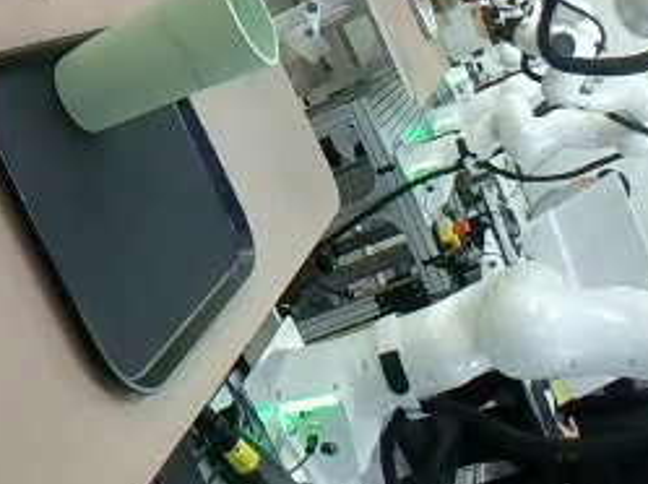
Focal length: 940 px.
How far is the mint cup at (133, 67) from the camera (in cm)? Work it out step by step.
Actual span ~ 17.0 cm
Edges: (62, 103), (263, 3)
Span in pixels = sqrt((263 - 62)**2 + (103 - 3)**2) = 225 px
Depth = focal length * actual span / span in pixels = 940 * 17.0 / 225 = 71.0 cm
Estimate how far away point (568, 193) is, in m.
2.794
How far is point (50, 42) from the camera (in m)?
0.693
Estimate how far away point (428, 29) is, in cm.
308.1
